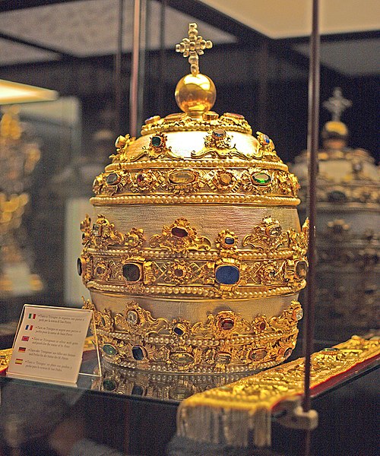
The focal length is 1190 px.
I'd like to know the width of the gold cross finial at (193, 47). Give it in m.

0.05

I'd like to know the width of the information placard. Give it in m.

0.09

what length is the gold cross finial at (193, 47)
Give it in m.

0.07

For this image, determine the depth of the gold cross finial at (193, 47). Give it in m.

1.55

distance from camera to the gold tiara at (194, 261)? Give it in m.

1.40

